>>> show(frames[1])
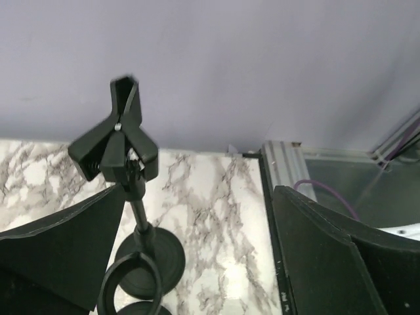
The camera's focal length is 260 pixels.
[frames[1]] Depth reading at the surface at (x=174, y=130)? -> Approx. 552 mm.
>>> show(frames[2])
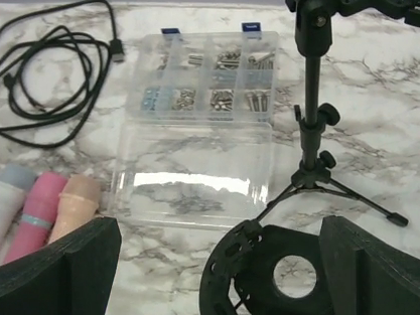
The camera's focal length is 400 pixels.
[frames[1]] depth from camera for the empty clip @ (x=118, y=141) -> Approx. 158 mm.
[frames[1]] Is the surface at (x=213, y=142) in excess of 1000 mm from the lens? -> No.
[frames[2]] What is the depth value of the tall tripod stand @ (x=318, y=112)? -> Approx. 339 mm.
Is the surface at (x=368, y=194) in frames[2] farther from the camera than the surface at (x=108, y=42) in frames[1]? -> Yes.
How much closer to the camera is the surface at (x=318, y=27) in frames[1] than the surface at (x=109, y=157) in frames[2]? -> 174 mm.
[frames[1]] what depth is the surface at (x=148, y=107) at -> Approx. 497 mm.
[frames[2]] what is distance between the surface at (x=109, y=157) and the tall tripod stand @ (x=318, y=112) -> Approx. 323 mm.
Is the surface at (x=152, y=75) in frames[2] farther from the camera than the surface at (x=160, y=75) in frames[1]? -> Yes.
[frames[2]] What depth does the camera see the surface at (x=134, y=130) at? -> Approx. 569 mm.
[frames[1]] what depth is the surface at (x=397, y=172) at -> Approx. 617 mm.
